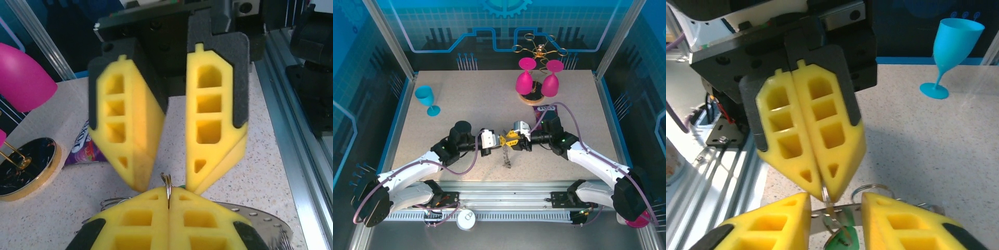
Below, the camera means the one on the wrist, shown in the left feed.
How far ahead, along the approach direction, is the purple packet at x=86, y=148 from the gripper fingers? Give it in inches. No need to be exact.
11
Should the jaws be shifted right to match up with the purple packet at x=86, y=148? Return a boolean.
false
